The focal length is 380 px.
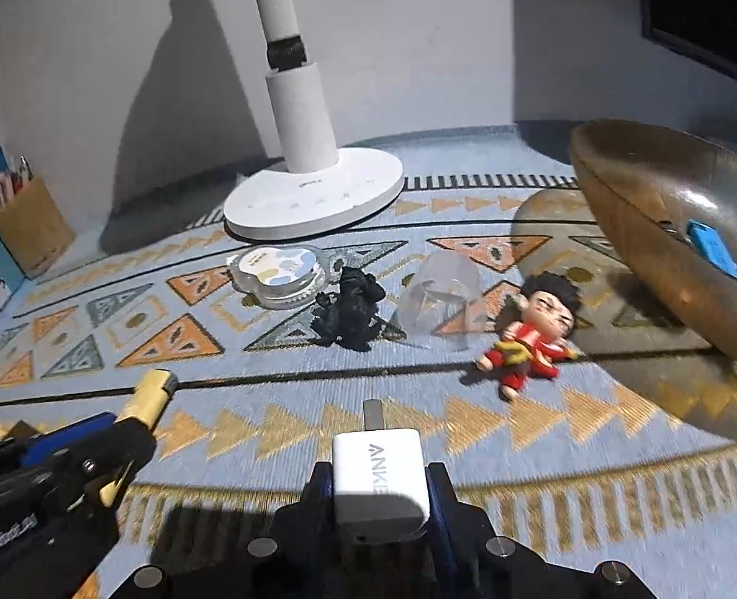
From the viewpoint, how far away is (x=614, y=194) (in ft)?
0.458

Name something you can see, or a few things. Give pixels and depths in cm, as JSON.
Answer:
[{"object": "ribbed golden bowl", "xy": [682, 259], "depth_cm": 11.3}, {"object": "glossy white charger block", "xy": [380, 483], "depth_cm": 9.4}, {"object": "woven patterned mat", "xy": [309, 433], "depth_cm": 15.3}]

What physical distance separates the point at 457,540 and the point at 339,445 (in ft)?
0.144

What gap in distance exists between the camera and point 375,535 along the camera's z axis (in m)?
0.094

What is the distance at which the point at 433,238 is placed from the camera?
252 millimetres

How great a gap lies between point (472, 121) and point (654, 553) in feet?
1.301

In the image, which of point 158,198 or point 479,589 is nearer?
point 479,589

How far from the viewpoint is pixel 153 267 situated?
0.296 metres

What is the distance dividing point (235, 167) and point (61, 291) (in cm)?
23.9

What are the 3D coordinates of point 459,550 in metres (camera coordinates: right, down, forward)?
(0.020, 0.054, 0.069)

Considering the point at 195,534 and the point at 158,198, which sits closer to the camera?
the point at 195,534

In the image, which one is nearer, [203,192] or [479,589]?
[479,589]

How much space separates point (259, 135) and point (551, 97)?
1.027 feet

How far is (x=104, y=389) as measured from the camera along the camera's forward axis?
19.5cm

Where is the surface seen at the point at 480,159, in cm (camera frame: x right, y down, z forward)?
(10.7, -14.0, 34.7)

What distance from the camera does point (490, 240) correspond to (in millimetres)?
243

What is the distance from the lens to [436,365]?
0.171 metres

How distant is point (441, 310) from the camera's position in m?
0.197
